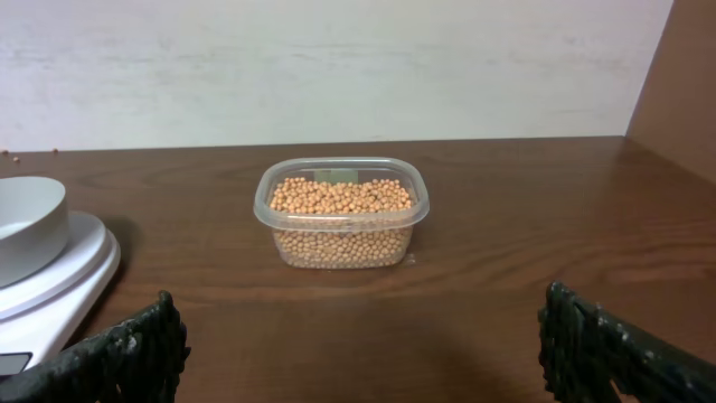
Q: left/right distance from the fingertips to the white scale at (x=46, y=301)
Measure in millimeters. No need to be exact. Just the number. Positive means left.
A: 246
Q: How far to go forward till I'm level with the bowl at (x=34, y=205) in millimeters? No need to be exact. Just the number.
A: 225
Q: Looking down the gripper's axis, how far ahead of the tips is the white scale in millimeters? No need to be exact. Just the number.
A: 153
Q: My fingers vs the bowl at (x=34, y=205): how far apart, left to right in millimeters? No need to be exact. Just the number. Use signs: + is left.
A: 297
